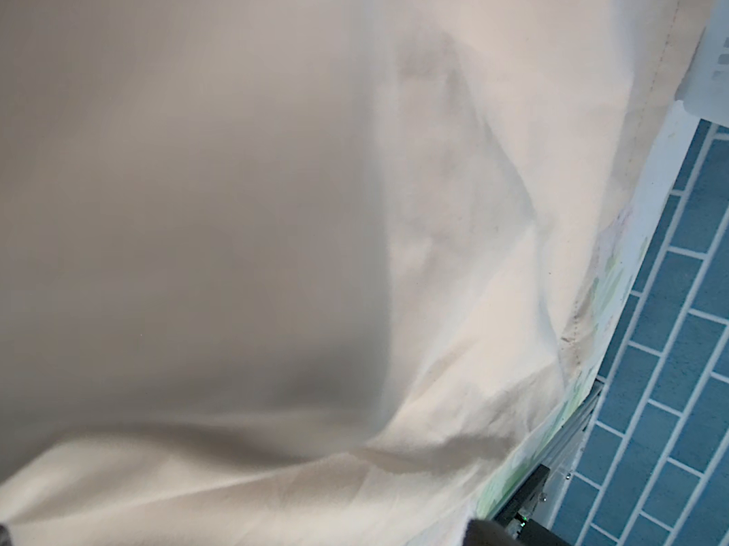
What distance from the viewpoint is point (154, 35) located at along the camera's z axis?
2.97 inches

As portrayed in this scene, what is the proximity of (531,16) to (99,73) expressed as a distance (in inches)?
5.60

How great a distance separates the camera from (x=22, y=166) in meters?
0.064

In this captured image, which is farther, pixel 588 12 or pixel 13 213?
pixel 588 12

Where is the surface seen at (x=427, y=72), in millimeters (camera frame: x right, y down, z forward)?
(15, -50, 131)

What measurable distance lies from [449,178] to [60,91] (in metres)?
0.114

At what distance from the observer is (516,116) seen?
0.587ft

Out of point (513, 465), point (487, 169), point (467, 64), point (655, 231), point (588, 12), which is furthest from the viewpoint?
point (655, 231)

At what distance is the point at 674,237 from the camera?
2.261ft

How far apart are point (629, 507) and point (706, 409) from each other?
179 mm

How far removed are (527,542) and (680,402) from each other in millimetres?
336

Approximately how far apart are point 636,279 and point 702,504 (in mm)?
283

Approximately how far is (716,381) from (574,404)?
0.585ft

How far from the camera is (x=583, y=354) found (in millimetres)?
568

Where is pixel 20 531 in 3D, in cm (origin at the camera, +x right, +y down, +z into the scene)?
(-7.0, 5.0, 7.8)

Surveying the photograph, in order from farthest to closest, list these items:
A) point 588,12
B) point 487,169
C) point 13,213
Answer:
point 588,12 > point 487,169 > point 13,213

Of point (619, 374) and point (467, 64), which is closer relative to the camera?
point (467, 64)

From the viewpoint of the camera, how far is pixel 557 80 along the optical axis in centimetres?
19.7

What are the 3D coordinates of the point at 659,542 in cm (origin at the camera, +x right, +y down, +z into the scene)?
(39.0, 35.1, 77.3)

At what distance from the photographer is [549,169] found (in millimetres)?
224

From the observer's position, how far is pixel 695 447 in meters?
0.724

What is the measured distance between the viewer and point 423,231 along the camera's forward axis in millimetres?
149

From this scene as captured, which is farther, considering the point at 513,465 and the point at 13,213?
the point at 513,465
